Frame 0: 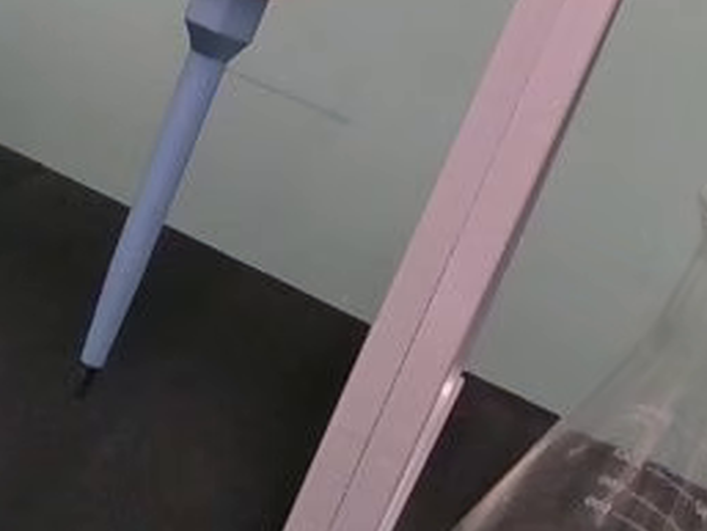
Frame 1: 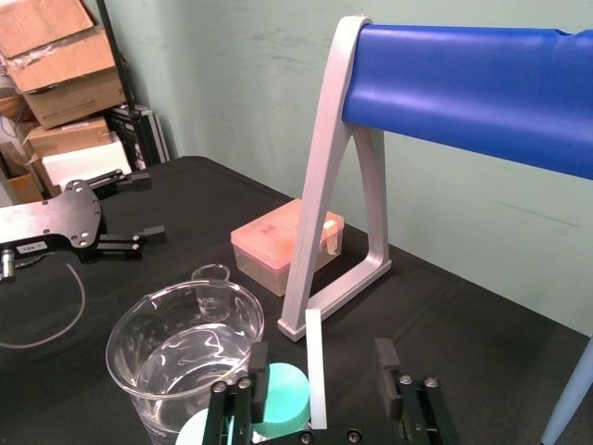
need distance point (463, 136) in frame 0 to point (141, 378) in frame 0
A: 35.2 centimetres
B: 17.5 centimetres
B
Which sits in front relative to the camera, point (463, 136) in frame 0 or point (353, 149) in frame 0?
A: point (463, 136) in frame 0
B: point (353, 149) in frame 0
A
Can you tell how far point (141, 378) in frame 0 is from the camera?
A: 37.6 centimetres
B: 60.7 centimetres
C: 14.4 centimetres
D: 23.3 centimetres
A
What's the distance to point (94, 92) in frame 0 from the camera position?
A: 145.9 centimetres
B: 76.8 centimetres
B
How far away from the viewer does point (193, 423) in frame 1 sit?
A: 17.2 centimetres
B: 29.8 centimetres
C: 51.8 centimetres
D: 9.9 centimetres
A
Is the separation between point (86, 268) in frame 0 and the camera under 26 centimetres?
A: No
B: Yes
A
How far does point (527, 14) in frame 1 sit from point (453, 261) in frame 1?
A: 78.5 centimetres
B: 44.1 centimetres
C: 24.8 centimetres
B
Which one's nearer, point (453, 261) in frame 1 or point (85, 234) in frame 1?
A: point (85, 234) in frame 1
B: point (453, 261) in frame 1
A
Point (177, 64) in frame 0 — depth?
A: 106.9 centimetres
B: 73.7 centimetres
B
